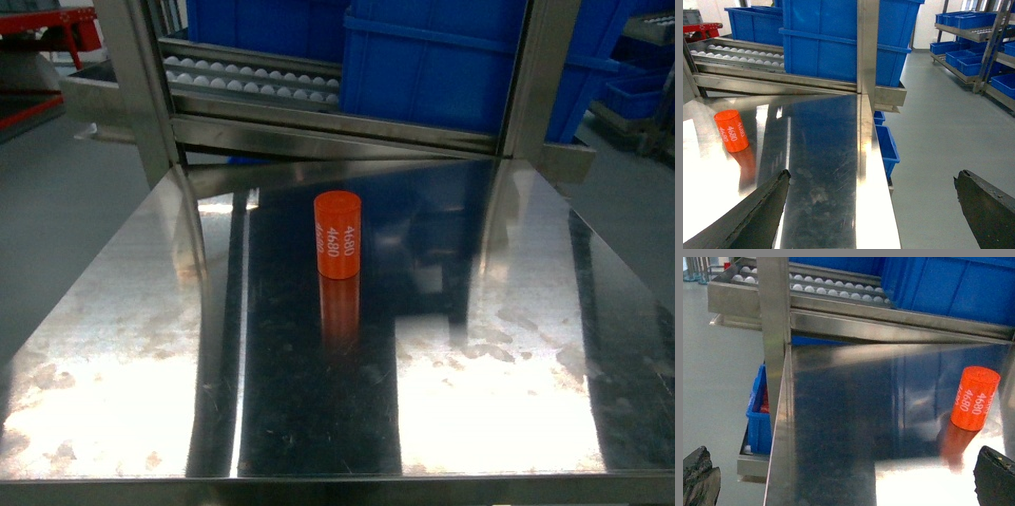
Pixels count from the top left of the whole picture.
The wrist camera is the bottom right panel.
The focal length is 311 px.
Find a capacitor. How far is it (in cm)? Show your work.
Position in the image: (973, 398)
Opposite edges: (964, 430), (984, 367)
Size in the image = sqrt((984 - 964)**2 + (430 - 367)**2) = 66 px
Actual size ~ 9.6 cm
Distance from the camera = focal length * actual size / size in the image = 311 * 9.6 / 66 = 45.2 cm
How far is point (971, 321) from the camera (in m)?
0.78
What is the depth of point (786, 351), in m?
0.70
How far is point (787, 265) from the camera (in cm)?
64.9
